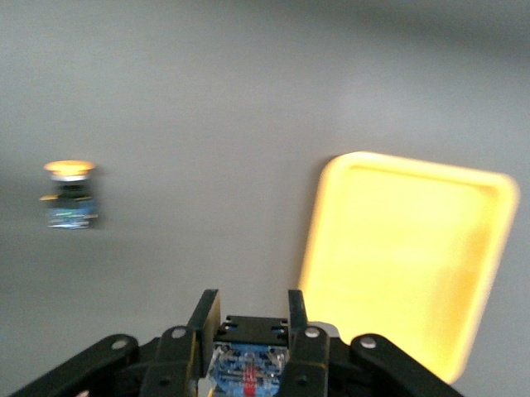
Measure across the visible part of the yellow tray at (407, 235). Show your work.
True size ≈ 26.9 cm
Edges: (311, 226), (491, 283)
Size in the image = √((491 − 311)² + (283 − 226)²) = 189 px
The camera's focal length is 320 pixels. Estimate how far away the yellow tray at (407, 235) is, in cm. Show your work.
Depth = focal length × true size ÷ size in the image = 320 × 26.9 ÷ 189 = 45.5 cm
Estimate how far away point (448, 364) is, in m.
0.485
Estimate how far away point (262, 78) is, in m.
0.389
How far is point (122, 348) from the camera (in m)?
0.108
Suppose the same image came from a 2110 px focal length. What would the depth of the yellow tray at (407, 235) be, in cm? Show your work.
Depth = focal length × true size ÷ size in the image = 2110 × 26.9 ÷ 189 = 300.3 cm
